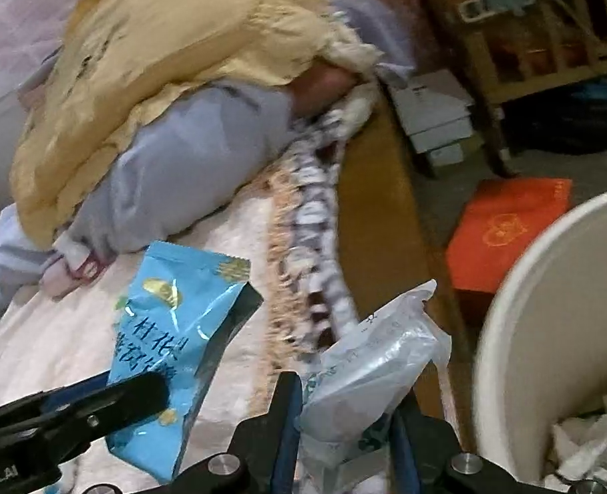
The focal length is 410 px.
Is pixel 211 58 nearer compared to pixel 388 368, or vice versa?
pixel 388 368

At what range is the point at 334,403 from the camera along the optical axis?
0.093m

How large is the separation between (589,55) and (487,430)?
982 millimetres

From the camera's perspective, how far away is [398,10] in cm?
123.0

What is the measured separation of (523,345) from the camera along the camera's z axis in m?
0.212

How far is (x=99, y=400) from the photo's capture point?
0.143 metres

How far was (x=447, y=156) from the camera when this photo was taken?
40.92 inches

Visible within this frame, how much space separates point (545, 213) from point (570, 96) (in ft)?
1.258

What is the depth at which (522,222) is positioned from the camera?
0.707 m

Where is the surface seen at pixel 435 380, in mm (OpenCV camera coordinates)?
(71, 71, 205)

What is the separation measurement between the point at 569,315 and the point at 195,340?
24.2cm

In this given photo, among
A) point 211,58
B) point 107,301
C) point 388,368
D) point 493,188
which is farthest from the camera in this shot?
point 493,188

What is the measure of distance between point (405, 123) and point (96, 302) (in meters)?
0.850

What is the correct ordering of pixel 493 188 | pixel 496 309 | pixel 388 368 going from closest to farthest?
pixel 388 368 < pixel 496 309 < pixel 493 188

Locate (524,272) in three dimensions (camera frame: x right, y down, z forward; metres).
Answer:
(0.130, 0.013, 0.219)

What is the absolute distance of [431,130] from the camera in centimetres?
100.3

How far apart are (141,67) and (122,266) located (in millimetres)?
303

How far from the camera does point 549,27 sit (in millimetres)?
717

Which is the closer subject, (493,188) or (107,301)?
(107,301)

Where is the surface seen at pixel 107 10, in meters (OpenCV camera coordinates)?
(-0.315, -0.378, 0.521)

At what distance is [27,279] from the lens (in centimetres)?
83.5

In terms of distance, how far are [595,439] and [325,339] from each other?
0.254m

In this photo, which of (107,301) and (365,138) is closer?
(365,138)
